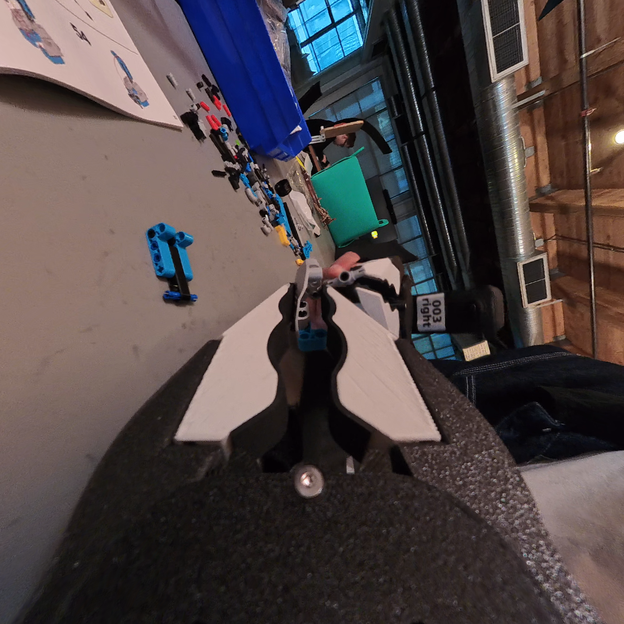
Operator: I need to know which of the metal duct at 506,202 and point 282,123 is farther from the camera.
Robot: The metal duct at 506,202.
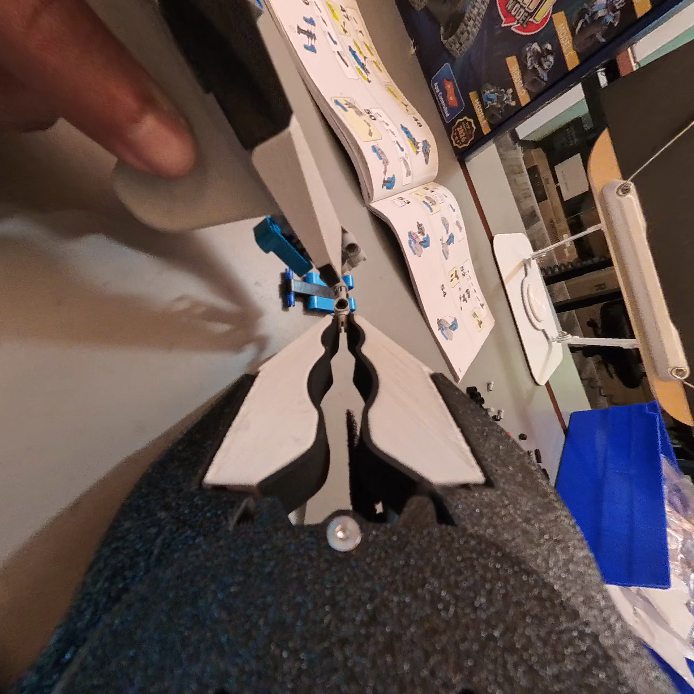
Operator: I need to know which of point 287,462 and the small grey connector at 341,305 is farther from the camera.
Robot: The small grey connector at 341,305.
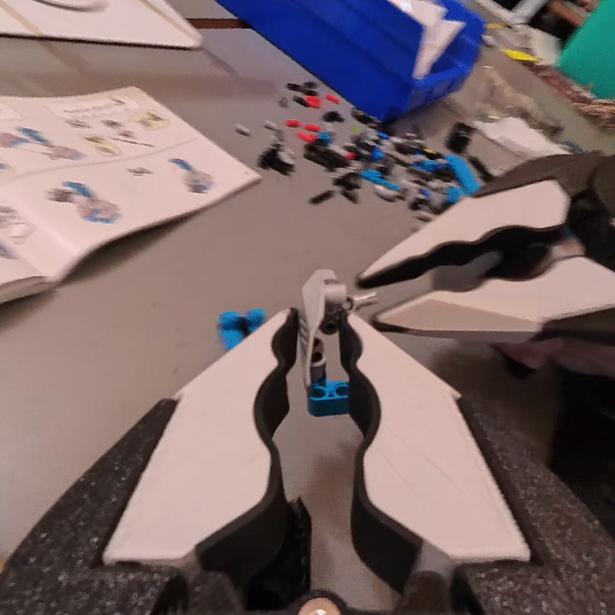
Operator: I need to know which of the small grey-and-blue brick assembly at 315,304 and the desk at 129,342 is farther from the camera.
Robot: The desk.
